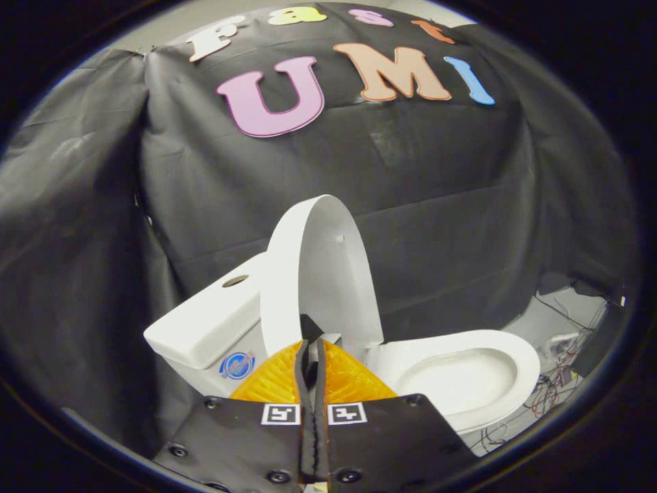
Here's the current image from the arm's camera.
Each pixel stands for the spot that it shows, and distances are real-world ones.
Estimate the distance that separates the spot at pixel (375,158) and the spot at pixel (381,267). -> Roughly 36.7 cm.
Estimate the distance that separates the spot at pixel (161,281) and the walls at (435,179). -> Roughly 84.4 cm.
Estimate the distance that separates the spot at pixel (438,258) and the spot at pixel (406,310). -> Roughly 22.7 cm.
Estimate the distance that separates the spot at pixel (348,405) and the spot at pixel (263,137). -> Roughly 66.5 cm.
